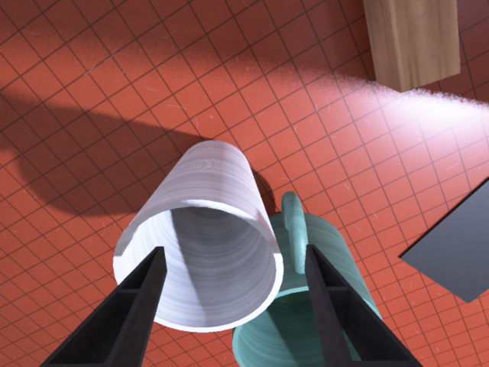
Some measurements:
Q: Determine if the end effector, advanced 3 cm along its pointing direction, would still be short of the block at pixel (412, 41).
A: Yes
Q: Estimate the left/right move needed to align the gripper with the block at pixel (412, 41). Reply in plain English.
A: 8.6 cm right.
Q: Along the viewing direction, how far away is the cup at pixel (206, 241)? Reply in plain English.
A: About 20.5 cm from the camera.
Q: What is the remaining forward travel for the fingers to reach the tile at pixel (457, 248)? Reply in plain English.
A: It's 11.2 cm.
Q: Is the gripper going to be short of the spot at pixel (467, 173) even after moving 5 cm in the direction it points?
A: Yes
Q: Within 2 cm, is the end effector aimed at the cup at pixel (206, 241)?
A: No
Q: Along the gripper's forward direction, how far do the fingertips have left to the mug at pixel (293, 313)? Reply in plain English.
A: Approximately 9.9 cm.
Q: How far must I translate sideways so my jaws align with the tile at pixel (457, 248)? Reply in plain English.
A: From here, 17.2 cm right.
